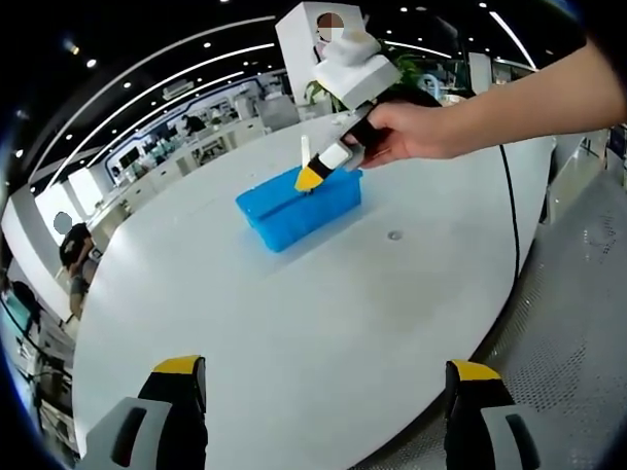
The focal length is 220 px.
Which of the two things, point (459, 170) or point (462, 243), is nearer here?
point (462, 243)

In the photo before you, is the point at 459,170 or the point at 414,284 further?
the point at 459,170

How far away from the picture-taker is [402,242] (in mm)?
248

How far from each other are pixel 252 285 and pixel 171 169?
2.467 metres

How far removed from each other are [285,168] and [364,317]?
44.7cm

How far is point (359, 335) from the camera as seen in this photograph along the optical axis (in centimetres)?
17.3

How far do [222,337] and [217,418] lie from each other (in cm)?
9.0

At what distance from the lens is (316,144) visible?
2.143 ft

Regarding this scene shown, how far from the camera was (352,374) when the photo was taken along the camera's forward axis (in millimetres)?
147

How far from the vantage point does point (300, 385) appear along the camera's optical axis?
0.150 m

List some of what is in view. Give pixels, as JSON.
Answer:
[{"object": "tweezers", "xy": [306, 153]}]

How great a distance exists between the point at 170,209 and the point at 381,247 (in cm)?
65.4

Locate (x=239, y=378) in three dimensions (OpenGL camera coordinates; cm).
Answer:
(-7.3, -13.4, -16.4)

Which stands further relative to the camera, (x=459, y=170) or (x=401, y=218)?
(x=459, y=170)

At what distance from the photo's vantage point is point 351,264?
0.240 meters

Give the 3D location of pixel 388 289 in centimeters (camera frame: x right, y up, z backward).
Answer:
(7.5, -5.4, -20.2)

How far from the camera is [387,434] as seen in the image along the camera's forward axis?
100mm

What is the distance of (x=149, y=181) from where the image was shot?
1.904 meters
